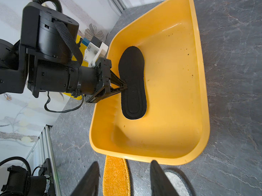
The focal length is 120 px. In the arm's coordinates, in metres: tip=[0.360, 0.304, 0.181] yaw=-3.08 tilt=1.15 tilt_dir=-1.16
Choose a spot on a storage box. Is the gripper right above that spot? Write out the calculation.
Storage box: at (205, 117)
Spot straight below the gripper: (183, 177)
Offset right in the image ≈ 0.062 m
Offset up in the image ≈ 0.060 m
Image right, in the arm's axes = (cos(yaw), sin(yaw)) = (cos(-3.08), sin(-3.08)) = (-0.998, -0.062)
Image up, in the arm's axes = (-sin(yaw), cos(yaw)) = (0.062, -0.998)
Move = offset right * image right + offset up * image up = 0.062 * (-0.998, -0.062) + 0.060 * (0.062, -0.998) = (-0.058, -0.064) m
Goal = tip + move = (0.360, 0.304) + (-0.058, -0.064) = (0.302, 0.240) m
Length of the move = sqrt((-0.058)^2 + (-0.064)^2) = 0.086 m
Lined up (within 0.02 m)? 0.086 >= 0.02, so no
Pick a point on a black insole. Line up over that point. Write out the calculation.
Black insole: at (133, 70)
Spot straight below the gripper: (183, 177)
Offset right in the image ≈ -0.067 m
Offset up in the image ≈ 0.255 m
Image right, in the arm's axes = (cos(yaw), sin(yaw)) = (cos(-3.08), sin(-3.08)) = (-0.998, -0.062)
Image up, in the arm's axes = (-sin(yaw), cos(yaw)) = (0.062, -0.998)
Move = offset right * image right + offset up * image up = -0.067 * (-0.998, -0.062) + 0.255 * (0.062, -0.998) = (0.083, -0.250) m
Goal = tip + move = (0.360, 0.304) + (0.083, -0.250) = (0.443, 0.054) m
Length of the move = sqrt(0.083^2 + (-0.250)^2) = 0.263 m
Lined up before the move (within 0.02 m)? 0.263 >= 0.02, so no
